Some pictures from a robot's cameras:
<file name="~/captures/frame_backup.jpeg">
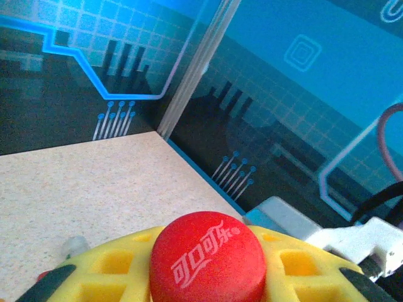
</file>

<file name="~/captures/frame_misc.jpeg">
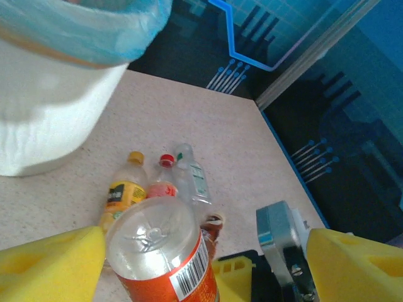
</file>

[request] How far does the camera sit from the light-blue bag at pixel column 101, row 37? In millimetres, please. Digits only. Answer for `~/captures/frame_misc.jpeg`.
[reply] 212
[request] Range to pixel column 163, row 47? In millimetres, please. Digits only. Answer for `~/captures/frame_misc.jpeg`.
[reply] 648
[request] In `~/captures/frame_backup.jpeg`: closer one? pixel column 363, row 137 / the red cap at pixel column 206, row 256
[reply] red cap at pixel column 206, row 256
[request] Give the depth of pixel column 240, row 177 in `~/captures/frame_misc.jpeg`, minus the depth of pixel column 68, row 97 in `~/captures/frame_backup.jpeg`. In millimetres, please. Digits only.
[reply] 120
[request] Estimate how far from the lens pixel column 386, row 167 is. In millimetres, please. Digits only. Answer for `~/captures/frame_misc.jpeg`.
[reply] 684
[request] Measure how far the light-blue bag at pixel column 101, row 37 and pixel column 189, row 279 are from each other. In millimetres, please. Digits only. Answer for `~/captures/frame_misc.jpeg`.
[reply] 204
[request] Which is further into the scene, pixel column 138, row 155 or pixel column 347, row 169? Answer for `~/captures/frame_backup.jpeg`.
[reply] pixel column 138, row 155
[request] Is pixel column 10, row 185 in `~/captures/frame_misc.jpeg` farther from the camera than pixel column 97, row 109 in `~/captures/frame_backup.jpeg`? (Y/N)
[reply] N
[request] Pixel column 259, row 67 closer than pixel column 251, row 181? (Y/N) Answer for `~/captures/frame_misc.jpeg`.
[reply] N
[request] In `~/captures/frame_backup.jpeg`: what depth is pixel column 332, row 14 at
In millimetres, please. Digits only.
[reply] 580
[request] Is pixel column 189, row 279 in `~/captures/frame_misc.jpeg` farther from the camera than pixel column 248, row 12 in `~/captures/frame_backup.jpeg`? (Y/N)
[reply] N
